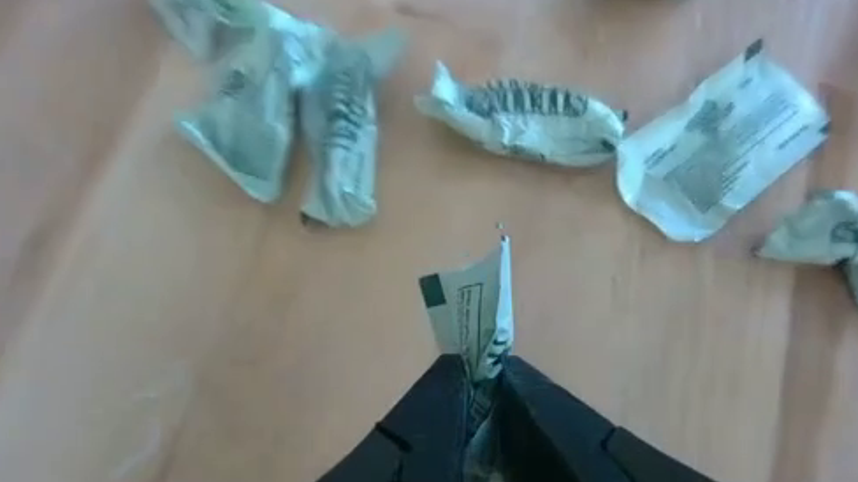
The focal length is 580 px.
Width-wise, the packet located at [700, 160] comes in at 3.1 cm.
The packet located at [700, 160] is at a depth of 14.8 cm.
